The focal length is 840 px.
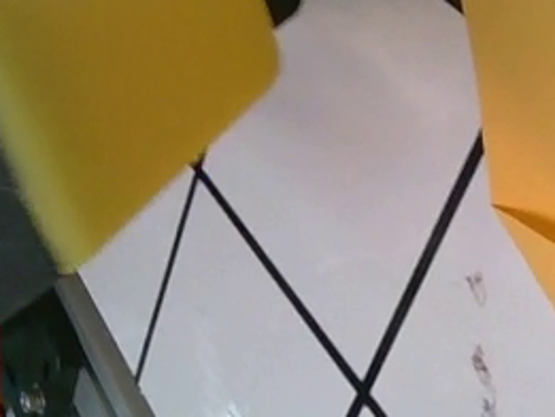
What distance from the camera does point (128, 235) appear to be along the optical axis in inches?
13.15

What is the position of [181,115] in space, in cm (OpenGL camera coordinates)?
(-1.2, 1.2, -10.9)

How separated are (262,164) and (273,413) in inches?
2.93

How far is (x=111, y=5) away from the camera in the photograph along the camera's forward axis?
10.1cm

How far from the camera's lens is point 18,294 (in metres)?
0.11

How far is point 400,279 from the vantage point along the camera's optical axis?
20.4 centimetres

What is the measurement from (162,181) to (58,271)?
16 millimetres

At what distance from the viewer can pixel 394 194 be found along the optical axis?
20.3 centimetres

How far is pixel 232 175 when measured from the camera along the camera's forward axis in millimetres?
266

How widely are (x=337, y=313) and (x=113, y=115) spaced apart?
0.440ft

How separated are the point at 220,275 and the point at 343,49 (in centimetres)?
9.5

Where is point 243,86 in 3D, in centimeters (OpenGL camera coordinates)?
(-0.4, 1.6, -11.4)

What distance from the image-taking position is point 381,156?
0.21 m

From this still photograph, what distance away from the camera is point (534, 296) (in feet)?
0.55

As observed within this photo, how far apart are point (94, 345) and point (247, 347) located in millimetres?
122

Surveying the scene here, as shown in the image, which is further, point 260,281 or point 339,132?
point 260,281

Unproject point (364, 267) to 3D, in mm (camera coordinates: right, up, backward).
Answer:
(22, -15, -215)

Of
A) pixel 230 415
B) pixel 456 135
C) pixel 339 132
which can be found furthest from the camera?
pixel 230 415

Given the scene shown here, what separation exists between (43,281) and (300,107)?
0.13 m

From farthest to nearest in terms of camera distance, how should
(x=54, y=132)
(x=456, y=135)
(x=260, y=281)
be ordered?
(x=260, y=281) > (x=456, y=135) > (x=54, y=132)

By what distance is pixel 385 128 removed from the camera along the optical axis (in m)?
0.20

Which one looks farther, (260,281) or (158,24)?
(260,281)

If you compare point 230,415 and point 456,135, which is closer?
point 456,135
